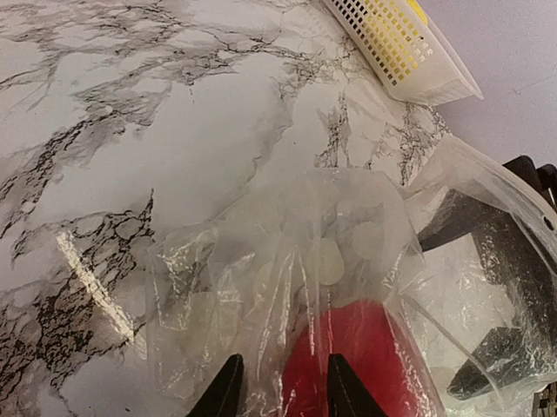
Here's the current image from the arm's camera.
- nearer of the surface at 368,127 and the surface at 116,299: The surface at 116,299
- lens-to-surface at 113,163 distance: 123 mm
- farther one between the surface at 118,114 and the surface at 94,253: The surface at 118,114
- the surface at 118,114–the surface at 113,163 distance: 31 mm
- nearer of the surface at 319,38 and the surface at 83,366: The surface at 83,366
- real distance the surface at 368,127 to the surface at 319,38: 132 mm
